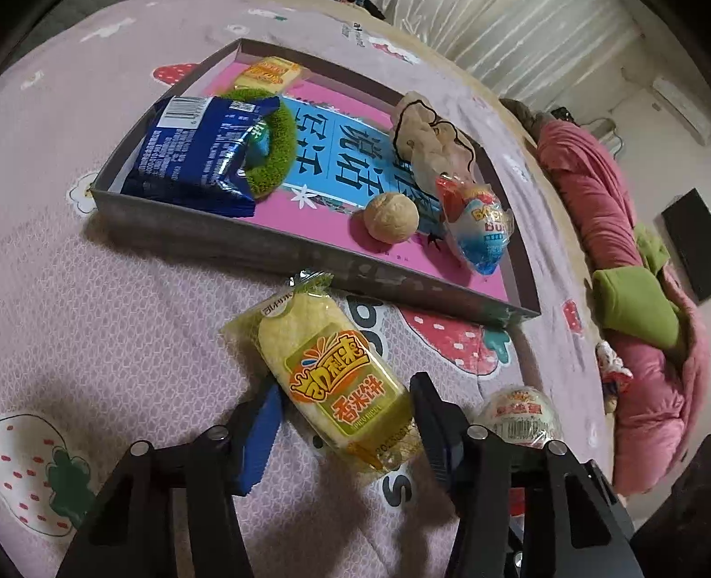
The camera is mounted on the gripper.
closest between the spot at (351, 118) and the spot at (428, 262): the spot at (428, 262)
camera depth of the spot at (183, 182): 0.090 metres
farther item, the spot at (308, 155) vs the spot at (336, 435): the spot at (308, 155)
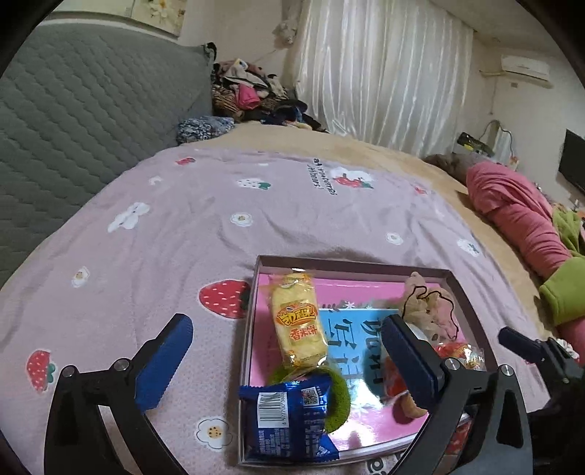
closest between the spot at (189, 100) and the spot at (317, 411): the spot at (317, 411)
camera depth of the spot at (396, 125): 2.072 metres
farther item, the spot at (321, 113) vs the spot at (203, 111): the spot at (321, 113)
